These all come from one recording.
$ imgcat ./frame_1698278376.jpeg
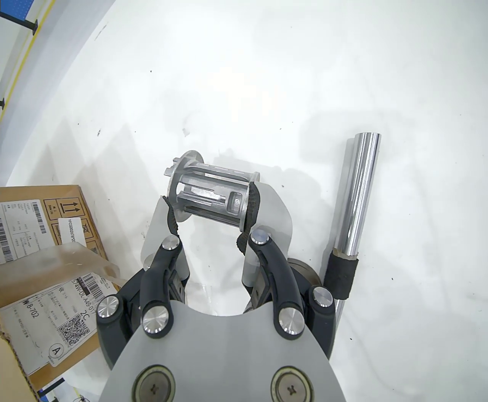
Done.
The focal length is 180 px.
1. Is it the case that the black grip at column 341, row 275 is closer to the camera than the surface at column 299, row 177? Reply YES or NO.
YES
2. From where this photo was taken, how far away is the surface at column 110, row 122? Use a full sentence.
From the lens, the surface at column 110, row 122 is about 25.0 centimeters away.
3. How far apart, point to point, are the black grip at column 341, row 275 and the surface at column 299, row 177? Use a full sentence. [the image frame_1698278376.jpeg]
As the crow flies, the black grip at column 341, row 275 to the surface at column 299, row 177 is 8.2 centimeters.
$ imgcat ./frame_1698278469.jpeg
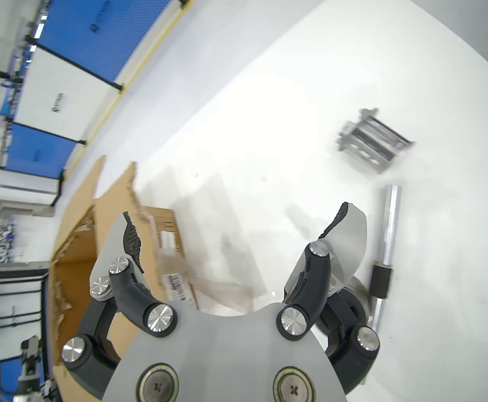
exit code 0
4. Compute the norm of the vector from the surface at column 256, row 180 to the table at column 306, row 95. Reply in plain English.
Straight-line distance, the surface at column 256, row 180 to the table at column 306, row 95: 15.7 centimeters.
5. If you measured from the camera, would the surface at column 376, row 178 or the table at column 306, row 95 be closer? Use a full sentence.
Looking at the surface at column 376, row 178 and the table at column 306, row 95, what sits nearer the lens is the surface at column 376, row 178.
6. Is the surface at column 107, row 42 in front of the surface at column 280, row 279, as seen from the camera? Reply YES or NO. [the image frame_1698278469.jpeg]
NO
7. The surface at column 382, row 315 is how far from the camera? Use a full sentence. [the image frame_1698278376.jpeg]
Seen from the camera, the surface at column 382, row 315 lies at a depth of 13.4 centimeters.
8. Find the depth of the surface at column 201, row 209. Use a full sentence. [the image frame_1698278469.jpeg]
The range from the camera to the surface at column 201, row 209 is 37.6 centimeters.
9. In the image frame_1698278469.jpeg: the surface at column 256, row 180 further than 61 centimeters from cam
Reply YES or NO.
NO
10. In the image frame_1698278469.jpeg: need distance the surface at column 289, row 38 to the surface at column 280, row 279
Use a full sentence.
The distance from the surface at column 289, row 38 to the surface at column 280, row 279 is 40.7 centimeters.
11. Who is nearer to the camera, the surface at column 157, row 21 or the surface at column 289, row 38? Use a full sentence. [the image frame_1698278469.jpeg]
When the surface at column 157, row 21 and the surface at column 289, row 38 are compared by distance to the camera, the closer is the surface at column 289, row 38.
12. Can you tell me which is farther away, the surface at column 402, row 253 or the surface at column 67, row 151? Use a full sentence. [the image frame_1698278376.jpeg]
Of the surface at column 402, row 253 and the surface at column 67, row 151, the one farther from the camera is the surface at column 67, row 151.
